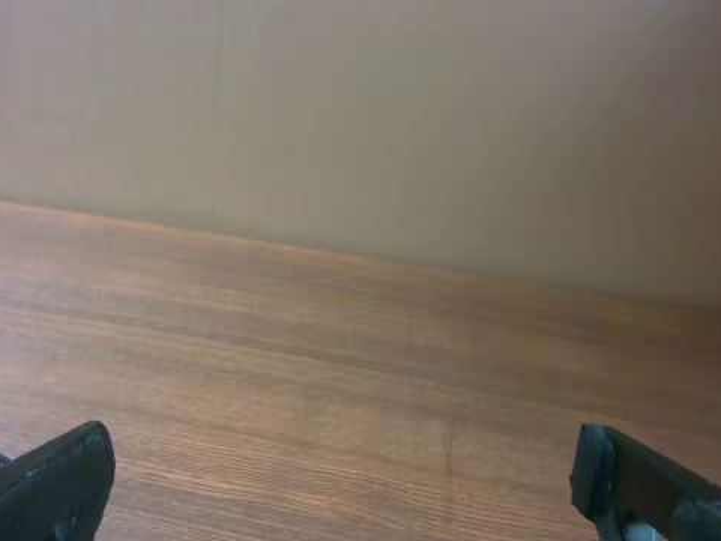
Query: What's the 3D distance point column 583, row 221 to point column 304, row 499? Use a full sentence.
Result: The vector from point column 583, row 221 to point column 304, row 499 has a length of 48.0 cm.
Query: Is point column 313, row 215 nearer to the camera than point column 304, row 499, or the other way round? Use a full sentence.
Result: Of point column 313, row 215 and point column 304, row 499, the one nearer the lens is point column 304, row 499.
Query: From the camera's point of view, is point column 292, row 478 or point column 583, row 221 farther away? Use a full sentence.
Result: Of point column 583, row 221 and point column 292, row 478, the one farther from the camera is point column 583, row 221.
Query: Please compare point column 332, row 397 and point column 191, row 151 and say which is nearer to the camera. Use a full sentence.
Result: Looking at point column 332, row 397 and point column 191, row 151, what sits nearer the lens is point column 332, row 397.
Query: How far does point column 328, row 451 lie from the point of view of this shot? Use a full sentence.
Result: The picture puts point column 328, row 451 at a depth of 33.1 cm.
